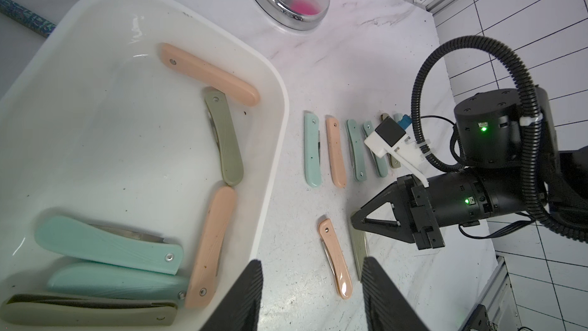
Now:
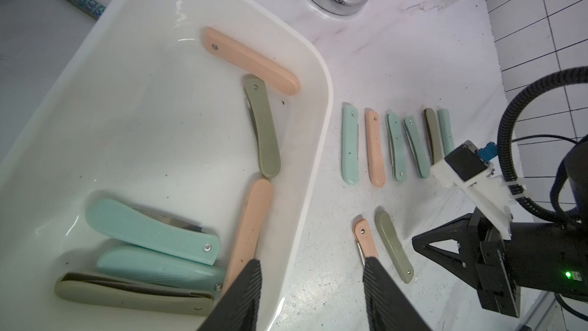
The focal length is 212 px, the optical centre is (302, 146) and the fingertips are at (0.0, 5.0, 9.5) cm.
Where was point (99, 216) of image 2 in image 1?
[50, 234]
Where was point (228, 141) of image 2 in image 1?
[189, 151]
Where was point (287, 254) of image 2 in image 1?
[248, 255]
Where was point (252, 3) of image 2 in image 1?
[207, 22]
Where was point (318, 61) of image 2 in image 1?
[273, 74]
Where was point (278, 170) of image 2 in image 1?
[241, 178]
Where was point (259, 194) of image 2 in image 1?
[223, 201]
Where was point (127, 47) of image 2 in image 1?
[79, 64]
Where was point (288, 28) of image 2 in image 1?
[243, 44]
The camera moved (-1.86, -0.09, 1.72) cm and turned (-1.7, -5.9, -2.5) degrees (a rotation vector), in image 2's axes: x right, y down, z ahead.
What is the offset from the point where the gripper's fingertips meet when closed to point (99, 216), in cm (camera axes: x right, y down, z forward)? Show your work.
Same point in image 1: (50, 234)
Lens distortion: small
Corrected for the turn = (50, 234) rotated by (1.7, 5.9, 2.5) degrees = (96, 209)
Disparity in y = 209 - 216 = -7 px, too small to triangulate
Depth by eye ≈ 14.8 cm
Right of the camera ≈ -14.3 cm
Down from the camera ≈ 4.6 cm
Offset = (right, down, depth) - fingertips = (-14.3, 4.6, 14.8) - (0.0, 5.0, 9.5) = (-14.3, -0.4, 5.3) cm
Between the fingers? no
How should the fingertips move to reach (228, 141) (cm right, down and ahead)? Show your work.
Same point in image 1: (189, 151)
Lens distortion: small, but non-square pixels can throw off triangulation
Depth by eye ≈ 20.7 cm
Right of the camera = (x - centre x) * depth / focal length = (228 - 302) * 20.7 / 212 = -7.2 cm
Down from the camera = (y - centre y) * depth / focal length = (141 - 146) * 20.7 / 212 = -0.5 cm
Offset = (right, down, depth) - fingertips = (-7.2, -0.5, 20.7) - (0.0, 5.0, 9.5) = (-7.2, -5.5, 11.2) cm
Between the fingers? no
